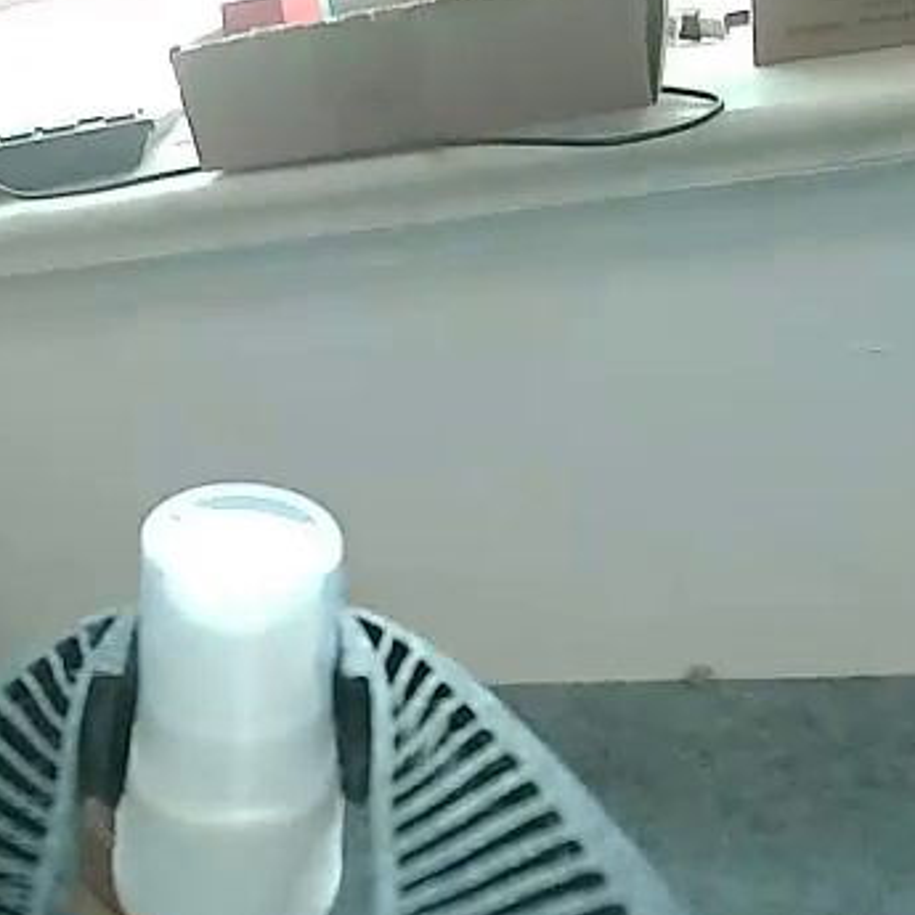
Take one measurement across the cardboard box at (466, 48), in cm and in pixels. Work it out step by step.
True size ≈ 18.1 cm
Edge pixels: (184, 105), (665, 9)
Size in pixels = √((665 - 184)² + (105 - 9)²) = 490 px
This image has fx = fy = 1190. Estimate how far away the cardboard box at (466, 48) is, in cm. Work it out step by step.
Distance = focal length · true size / size in pixels = 1190 · 18.1 / 490 = 44.0 cm
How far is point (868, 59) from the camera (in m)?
0.447
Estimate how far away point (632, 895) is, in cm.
8.6
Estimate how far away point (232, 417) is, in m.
0.559
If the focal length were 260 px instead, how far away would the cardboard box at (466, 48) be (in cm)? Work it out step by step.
Distance = focal length · true size / size in pixels = 260 · 18.1 / 490 = 9.6 cm
